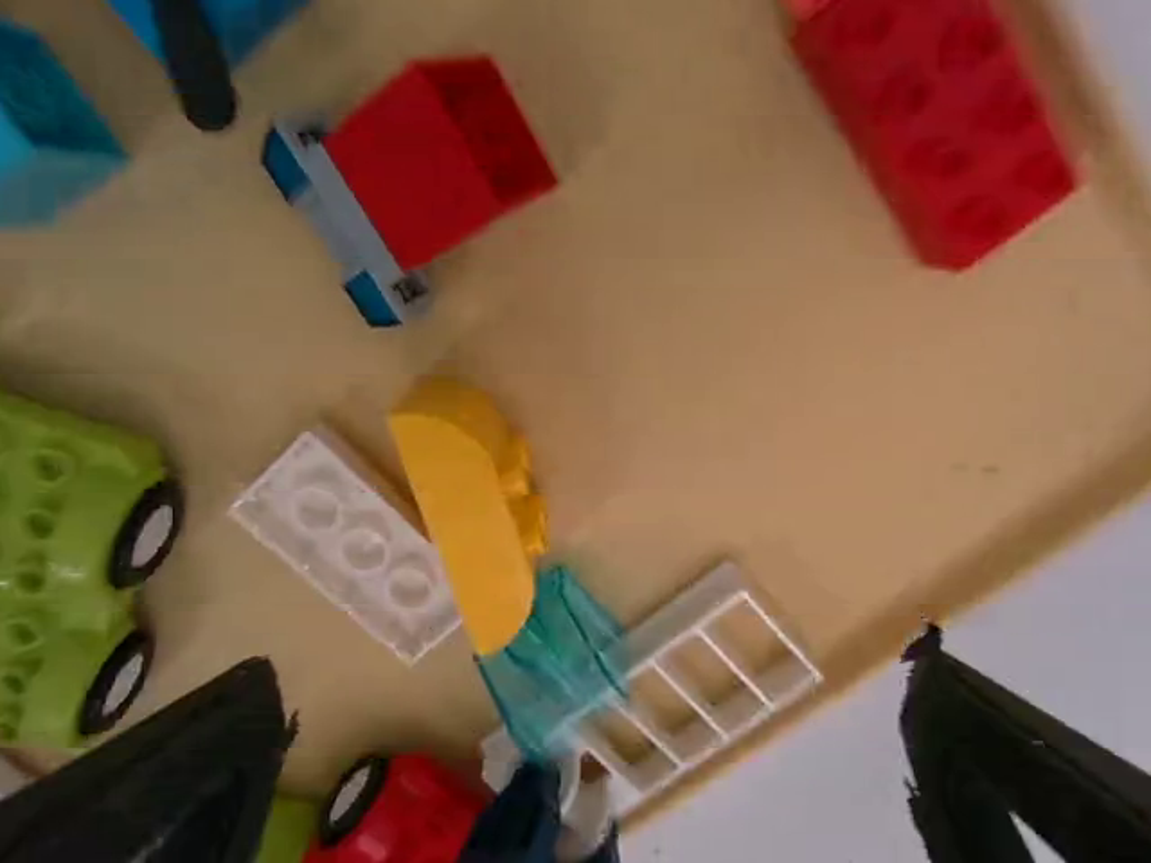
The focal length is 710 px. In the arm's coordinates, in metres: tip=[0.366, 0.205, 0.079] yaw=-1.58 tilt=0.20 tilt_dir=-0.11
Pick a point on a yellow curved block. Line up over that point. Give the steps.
Yellow curved block: at (464, 522)
Spot straight below the gripper: (585, 470)
Gap right in the image ≈ -0.028 m
Gap up in the image ≈ -0.002 m
Image right, in the arm's axes = (cos(yaw), sin(yaw)) = (cos(-1.58), sin(-1.58)) = (-0.009, -1.000)
Image up, in the arm's axes = (-sin(yaw), cos(yaw)) = (1.000, -0.009)
Move = gap right * image right + gap up * image up = -0.028 * (-0.009, -1.000) + (-0.002) * (1.000, -0.009) = (-0.002, 0.028) m
New position = tip + move = (0.366, 0.205) + (-0.002, 0.028) = (0.364, 0.233) m
Distance to move = sqrt((-0.002)^2 + 0.028^2) = 0.028 m
Lined up to begin with (within 0.02 m)? 0.028 >= 0.02, so no
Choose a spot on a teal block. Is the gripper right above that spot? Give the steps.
Teal block: at (558, 669)
Spot straight below the gripper: (585, 470)
Gap right in the image ≈ -0.008 m
Gap up in the image ≈ -0.050 m
Image right, in the arm's axes = (cos(yaw), sin(yaw)) = (cos(-1.58), sin(-1.58)) = (-0.009, -1.000)
Image up, in the arm's axes = (-sin(yaw), cos(yaw)) = (1.000, -0.009)
Move = gap right * image right + gap up * image up = -0.008 * (-0.009, -1.000) + (-0.050) * (1.000, -0.009) = (-0.050, 0.008) m
New position = tip + move = (0.366, 0.205) + (-0.050, 0.008) = (0.316, 0.213) m
Distance to move = sqrt((-0.050)^2 + 0.008^2) = 0.051 m
Lined up (within 0.02 m)? 0.051 >= 0.02, so no
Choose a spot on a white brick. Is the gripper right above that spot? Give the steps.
White brick: at (353, 543)
Spot straight below the gripper: (585, 470)
Gap right in the image ≈ -0.061 m
Gap up in the image ≈ -0.016 m
Image right, in the arm's axes = (cos(yaw), sin(yaw)) = (cos(-1.58), sin(-1.58)) = (-0.009, -1.000)
Image up, in the arm's axes = (-sin(yaw), cos(yaw)) = (1.000, -0.009)
Move = gap right * image right + gap up * image up = -0.061 * (-0.009, -1.000) + (-0.016) * (1.000, -0.009) = (-0.015, 0.061) m
New position = tip + move = (0.366, 0.205) + (-0.015, 0.061) = (0.351, 0.266) m
Distance to move = sqrt((-0.015)^2 + 0.061^2) = 0.063 m
Lined up (within 0.02 m)? 0.063 >= 0.02, so no
